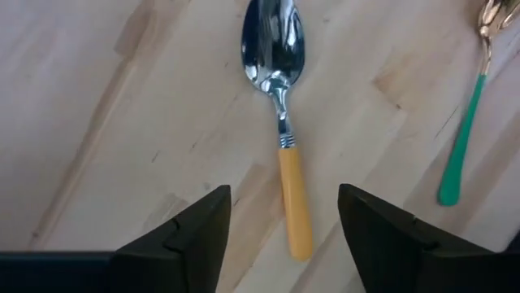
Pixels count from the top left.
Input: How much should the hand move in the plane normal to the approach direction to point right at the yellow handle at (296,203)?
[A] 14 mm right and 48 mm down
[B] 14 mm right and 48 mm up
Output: A
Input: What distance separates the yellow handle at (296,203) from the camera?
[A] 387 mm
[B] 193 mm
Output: B
